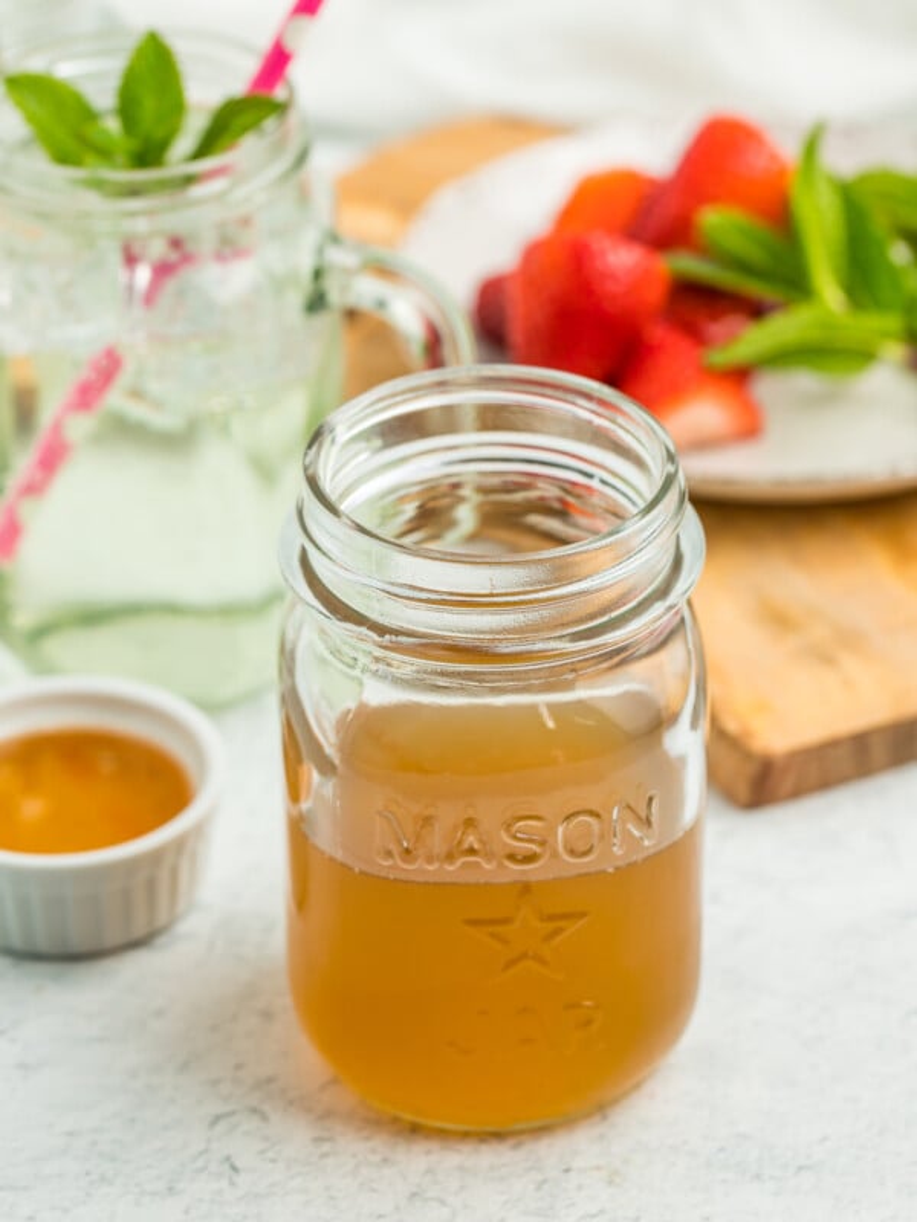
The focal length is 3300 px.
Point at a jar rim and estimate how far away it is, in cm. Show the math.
Pixel: (500, 579)
Opposite edges: (298, 509), (696, 518)
Apparent size = sqrt((696 - 298)^2 + (518 - 509)^2) = 398 px
True size: about 6.8 cm
Depth = focal length * true size / apparent size = 3300 * 6.8 / 398 = 56.4 cm
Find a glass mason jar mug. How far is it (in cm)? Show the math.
Pixel: (495, 746)
Opposite edges: (489, 367), (495, 1125)
Apparent size = sqrt((495 - 489)^2 + (1125 - 367)^2) = 758 px
True size: about 13.3 cm
Depth = focal length * true size / apparent size = 3300 * 13.3 / 758 = 57.9 cm
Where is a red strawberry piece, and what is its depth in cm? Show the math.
Pixel: (583, 301)
Opposite edges: (509, 339), (662, 260)
Apparent size = sqrt((662 - 509)^2 + (339 - 260)^2) = 172 px
True size: about 4.2 cm
Depth = focal length * true size / apparent size = 3300 * 4.2 / 172 = 80.6 cm
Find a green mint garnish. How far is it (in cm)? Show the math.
Pixel: (150, 101)
Opposite edges: (147, 165), (152, 31)
Apparent size = sqrt((152 - 147)^2 + (165 - 31)^2) = 134 px
True size: about 2.7 cm
Depth = focal length * true size / apparent size = 3300 * 2.7 / 134 = 66.5 cm
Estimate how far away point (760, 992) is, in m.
0.638
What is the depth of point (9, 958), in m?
0.647
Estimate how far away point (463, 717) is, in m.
0.568
